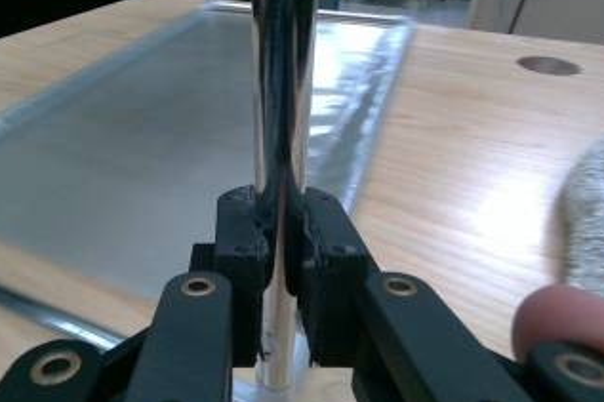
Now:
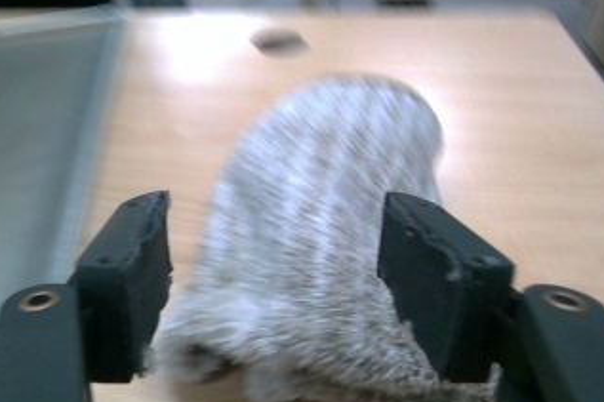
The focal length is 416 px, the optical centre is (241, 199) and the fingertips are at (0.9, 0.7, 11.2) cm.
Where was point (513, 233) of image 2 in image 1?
out of view
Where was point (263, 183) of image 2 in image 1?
out of view
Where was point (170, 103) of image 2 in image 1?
[447, 101]
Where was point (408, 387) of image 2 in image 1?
out of view
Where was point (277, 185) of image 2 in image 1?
out of view
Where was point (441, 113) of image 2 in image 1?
out of view
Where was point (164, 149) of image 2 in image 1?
[444, 138]
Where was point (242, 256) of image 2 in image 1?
out of view
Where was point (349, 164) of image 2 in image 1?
out of view
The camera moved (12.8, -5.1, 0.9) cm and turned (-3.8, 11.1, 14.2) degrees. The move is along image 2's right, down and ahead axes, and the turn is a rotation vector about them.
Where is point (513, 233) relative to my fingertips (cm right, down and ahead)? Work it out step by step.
In image 1: out of view, so can't triangulate
Estimated depth ≈ 20.4 cm
Right of the camera ≈ 13.5 cm
Down from the camera ≈ 1.7 cm
From the fingertips = (right, down, depth) - fingertips = (13.5, 1.7, 20.4) - (0.9, 0.7, 11.2) = (12.6, 1.0, 9.2) cm
If I closed now, would that point be between the fingertips? no
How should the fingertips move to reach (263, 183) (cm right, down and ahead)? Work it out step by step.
In image 1: out of view, so can't triangulate
Estimated depth ≈ 18.4 cm
Right of the camera = (x - centre x) × depth / focal length = (263 - 241) × 18.4 / 416 = 1.0 cm
Down from the camera = (y - centre y) × depth / focal length = (183 - 199) × 18.4 / 416 = -0.7 cm
From the fingertips = (right, down, depth) - fingertips = (1.0, -0.7, 18.4) - (0.9, 0.7, 11.2) = (0.1, -1.4, 7.2) cm
If I closed now, would that point be between the fingertips? no
